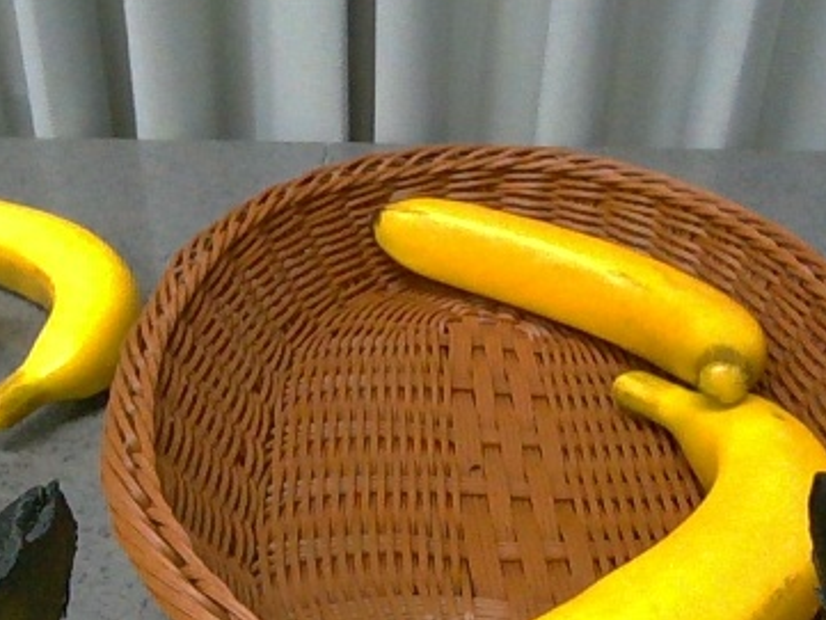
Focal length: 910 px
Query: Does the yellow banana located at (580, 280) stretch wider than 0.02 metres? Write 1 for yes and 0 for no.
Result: 1
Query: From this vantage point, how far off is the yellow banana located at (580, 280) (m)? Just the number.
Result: 0.377
